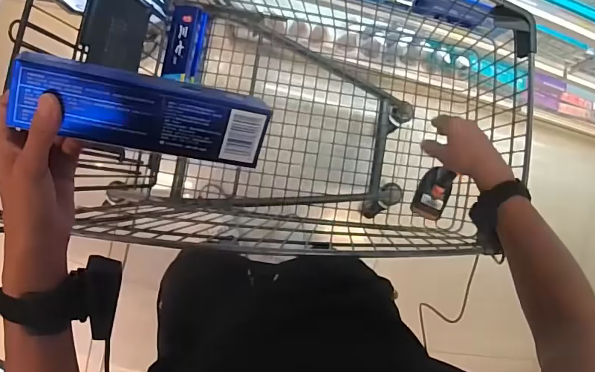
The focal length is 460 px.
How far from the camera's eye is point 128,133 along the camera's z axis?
0.316 meters

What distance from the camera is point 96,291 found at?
1.116 feet

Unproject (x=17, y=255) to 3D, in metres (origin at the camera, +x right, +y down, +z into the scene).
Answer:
(-0.201, 0.058, 0.287)

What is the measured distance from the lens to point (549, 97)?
4.065 feet

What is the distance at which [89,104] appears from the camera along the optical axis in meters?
0.299

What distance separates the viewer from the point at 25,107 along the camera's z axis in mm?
279

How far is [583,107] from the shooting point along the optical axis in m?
1.211

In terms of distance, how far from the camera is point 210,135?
13.35 inches

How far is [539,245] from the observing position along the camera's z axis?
1.296 feet

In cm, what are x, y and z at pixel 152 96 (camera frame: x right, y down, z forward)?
(-10.4, -6.4, 31.3)

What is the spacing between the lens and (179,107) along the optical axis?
32.3 centimetres

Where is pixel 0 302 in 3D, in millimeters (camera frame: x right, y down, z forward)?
(-225, 100, 294)
